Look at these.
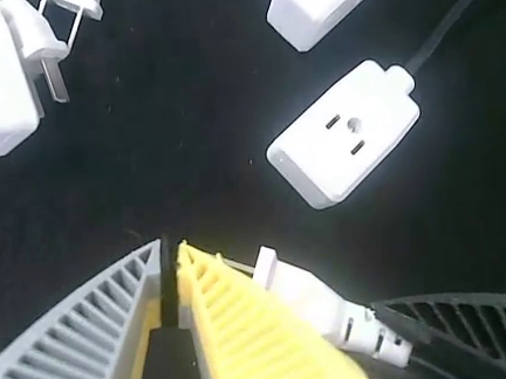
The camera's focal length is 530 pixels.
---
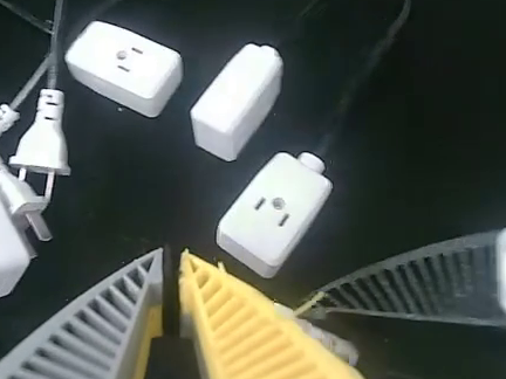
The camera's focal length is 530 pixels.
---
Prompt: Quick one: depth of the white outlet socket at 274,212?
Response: 0.218m

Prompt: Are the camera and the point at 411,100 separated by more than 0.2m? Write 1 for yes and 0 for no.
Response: 1

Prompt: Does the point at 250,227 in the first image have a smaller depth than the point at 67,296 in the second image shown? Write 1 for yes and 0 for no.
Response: 1

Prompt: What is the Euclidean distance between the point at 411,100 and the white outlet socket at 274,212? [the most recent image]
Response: 0.100m

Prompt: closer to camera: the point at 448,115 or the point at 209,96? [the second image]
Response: The point at 209,96

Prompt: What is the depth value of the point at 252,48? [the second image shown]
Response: 0.239m

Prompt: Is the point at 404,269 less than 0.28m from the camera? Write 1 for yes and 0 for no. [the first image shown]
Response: 1

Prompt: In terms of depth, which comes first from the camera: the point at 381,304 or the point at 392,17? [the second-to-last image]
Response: The point at 381,304

